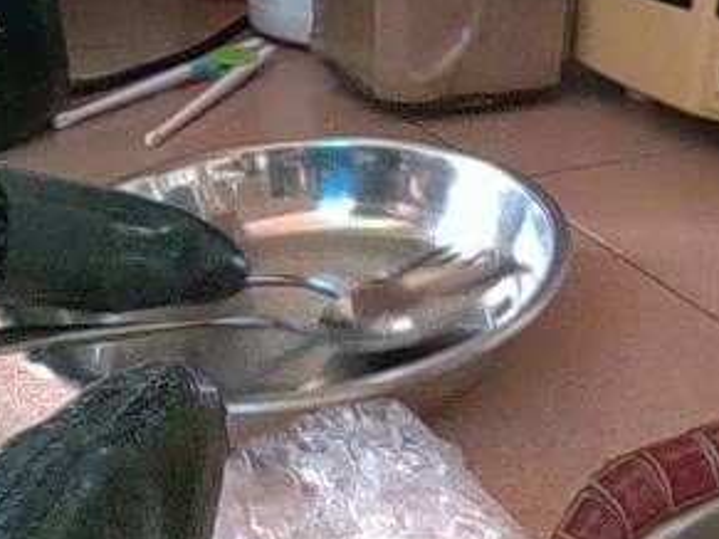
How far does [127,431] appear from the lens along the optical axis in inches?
3.25

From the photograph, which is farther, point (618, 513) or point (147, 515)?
point (618, 513)

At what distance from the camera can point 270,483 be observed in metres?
0.210

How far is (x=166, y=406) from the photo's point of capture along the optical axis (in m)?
0.089

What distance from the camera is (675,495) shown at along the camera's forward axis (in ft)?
0.823

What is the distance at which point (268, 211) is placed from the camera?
0.344 meters

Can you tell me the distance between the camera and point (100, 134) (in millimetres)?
479

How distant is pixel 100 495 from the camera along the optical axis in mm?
73

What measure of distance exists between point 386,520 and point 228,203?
169mm

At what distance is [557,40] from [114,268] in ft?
1.010

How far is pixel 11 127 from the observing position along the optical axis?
454 millimetres

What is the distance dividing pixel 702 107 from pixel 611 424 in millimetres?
216

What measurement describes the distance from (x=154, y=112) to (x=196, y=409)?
427 millimetres

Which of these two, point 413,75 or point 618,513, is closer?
point 618,513

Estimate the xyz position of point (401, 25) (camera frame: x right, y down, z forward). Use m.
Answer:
(0.020, -0.114, 0.471)

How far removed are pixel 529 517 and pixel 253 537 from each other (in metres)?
0.075

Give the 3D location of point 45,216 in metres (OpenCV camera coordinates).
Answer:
(-0.075, -0.012, 0.247)

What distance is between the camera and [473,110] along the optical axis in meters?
0.503

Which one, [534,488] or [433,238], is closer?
[534,488]

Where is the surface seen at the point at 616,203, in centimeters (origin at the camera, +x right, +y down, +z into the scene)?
(10.7, -2.8, 40.3)

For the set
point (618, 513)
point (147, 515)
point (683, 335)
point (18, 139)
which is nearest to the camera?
point (147, 515)

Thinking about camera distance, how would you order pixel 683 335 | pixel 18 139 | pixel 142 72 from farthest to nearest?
pixel 142 72 → pixel 18 139 → pixel 683 335

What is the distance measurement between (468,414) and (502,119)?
248 millimetres
